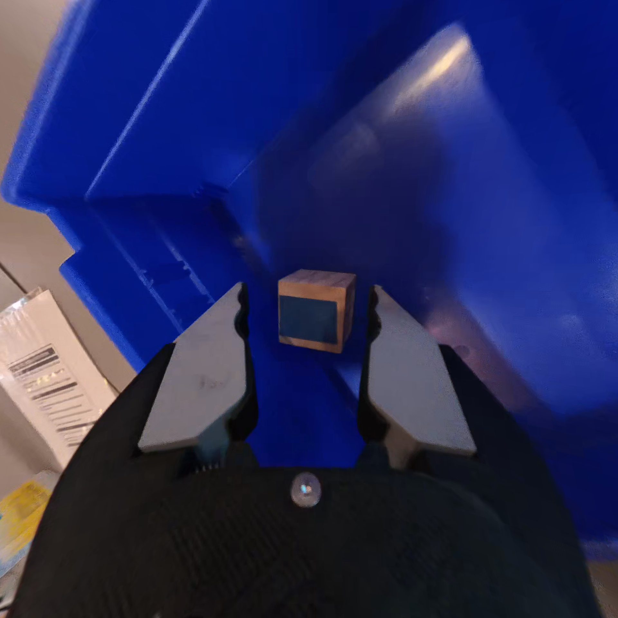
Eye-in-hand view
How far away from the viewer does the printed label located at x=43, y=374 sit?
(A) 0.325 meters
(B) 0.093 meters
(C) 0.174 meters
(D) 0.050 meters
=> A
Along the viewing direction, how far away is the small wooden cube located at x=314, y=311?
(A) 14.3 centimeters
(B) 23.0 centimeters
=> A
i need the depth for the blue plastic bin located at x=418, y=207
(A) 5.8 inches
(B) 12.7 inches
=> A
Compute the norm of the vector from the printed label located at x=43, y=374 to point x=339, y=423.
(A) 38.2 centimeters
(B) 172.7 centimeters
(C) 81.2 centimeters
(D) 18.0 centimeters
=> A
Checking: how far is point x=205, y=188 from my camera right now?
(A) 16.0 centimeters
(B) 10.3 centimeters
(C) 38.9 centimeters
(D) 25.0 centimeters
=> A
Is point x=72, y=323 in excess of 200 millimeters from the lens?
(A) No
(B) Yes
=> B
